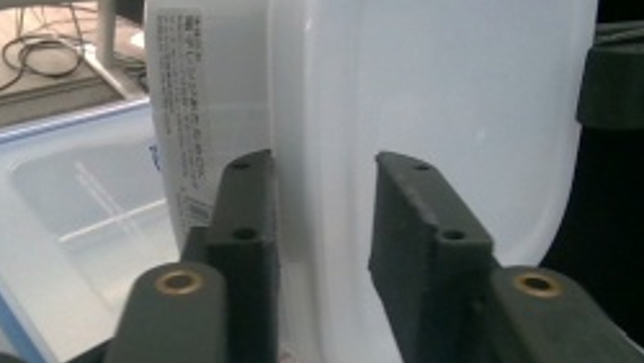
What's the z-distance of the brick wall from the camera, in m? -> I don't see a brick wall.
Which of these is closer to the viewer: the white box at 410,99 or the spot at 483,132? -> Checking the white box at 410,99 against the spot at 483,132, the one with less depth is the white box at 410,99.
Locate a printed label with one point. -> 189,119
